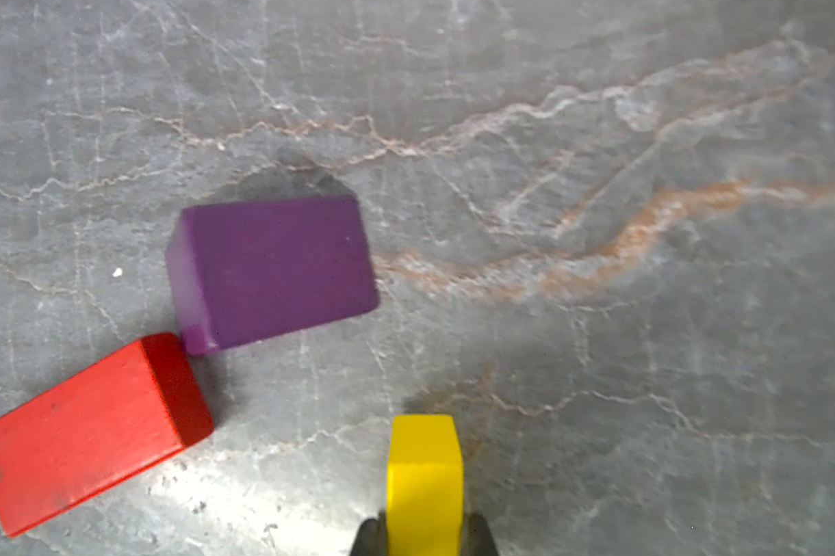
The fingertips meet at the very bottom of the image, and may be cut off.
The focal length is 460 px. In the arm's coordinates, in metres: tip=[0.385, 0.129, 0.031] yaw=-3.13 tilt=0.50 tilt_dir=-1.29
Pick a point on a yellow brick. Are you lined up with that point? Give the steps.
Yellow brick: pixel (424, 467)
Going straight down, the gripper lands at: (423, 540)
Gap right in the image ≈ 0.001 m
Gap up in the image ≈ 0.017 m
Image right, in the arm's axes = (cos(yaw), sin(yaw)) = (cos(-3.13), sin(-3.13)) = (-1.000, -0.012)
Image up, in the arm's axes = (-sin(yaw), cos(yaw)) = (0.012, -1.000)
Move = gap right * image right + gap up * image up = 0.001 * (-1.000, -0.012) + 0.017 * (0.012, -1.000) = (-0.001, -0.017) m
Target = tip + move = (0.385, 0.129) + (-0.001, -0.017) = (0.384, 0.112) m
Length of the move = sqrt((-0.001)^2 + (-0.017)^2) = 0.017 m
Lined up (within 0.02 m)? 0.017 < 0.02, so yes
